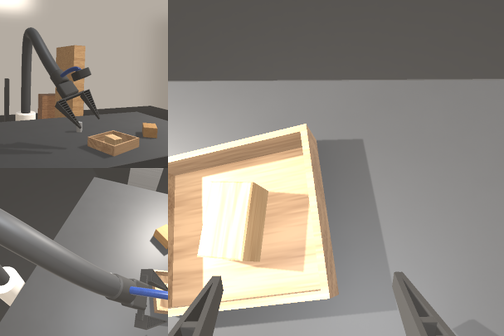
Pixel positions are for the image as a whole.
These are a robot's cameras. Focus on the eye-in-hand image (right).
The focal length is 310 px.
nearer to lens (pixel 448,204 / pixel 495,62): pixel 448,204
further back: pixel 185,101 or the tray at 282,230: pixel 185,101
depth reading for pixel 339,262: 19.8 centimeters
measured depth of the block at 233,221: 18.5 centimeters
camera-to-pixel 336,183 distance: 21.3 centimeters
